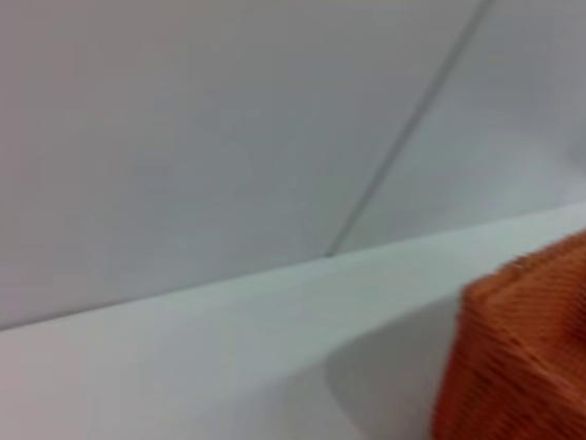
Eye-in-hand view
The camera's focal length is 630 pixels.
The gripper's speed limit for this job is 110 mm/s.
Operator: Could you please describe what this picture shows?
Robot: A blurry close view shows part of a reddish-orange, woven-looking object on a white surface, in front of a pale wall with a dark seam.
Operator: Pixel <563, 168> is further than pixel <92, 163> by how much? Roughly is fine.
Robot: 0.40m
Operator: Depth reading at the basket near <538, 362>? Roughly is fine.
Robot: 0.27m
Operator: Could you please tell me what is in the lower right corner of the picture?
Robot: A reddish-orange, woven-looking object, possibly a basket
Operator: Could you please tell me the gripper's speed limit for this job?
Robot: 110 mm/s
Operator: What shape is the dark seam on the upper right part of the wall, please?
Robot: A straight, slanted line
